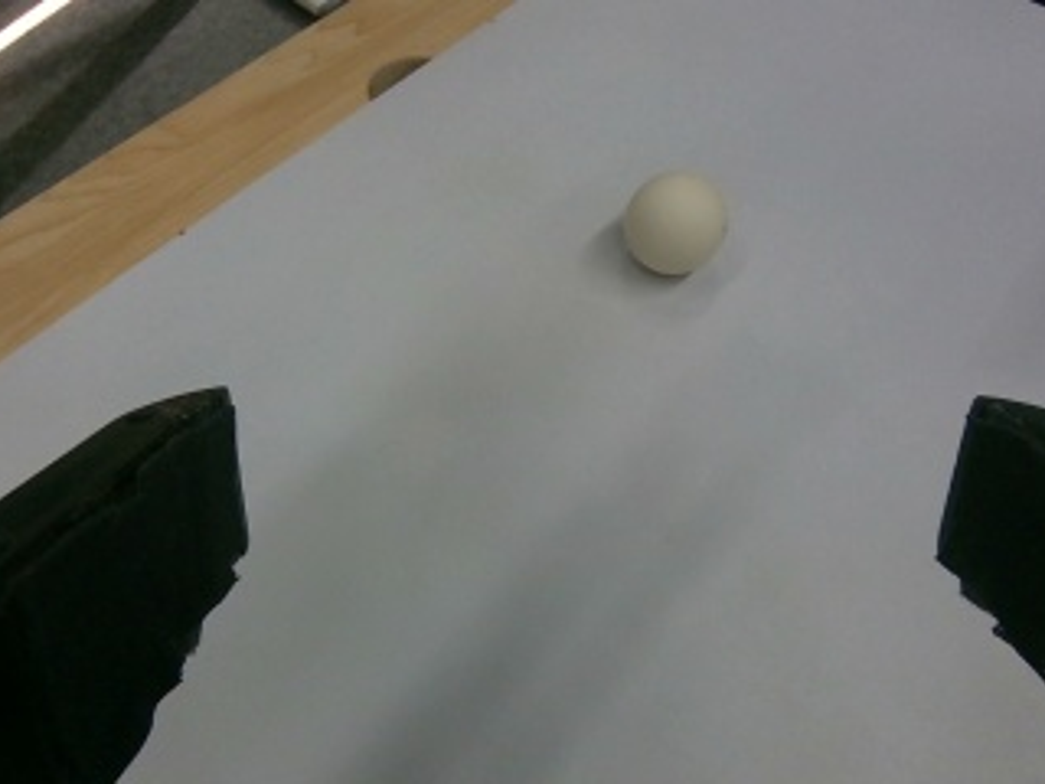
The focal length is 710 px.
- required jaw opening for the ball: 1.6 in
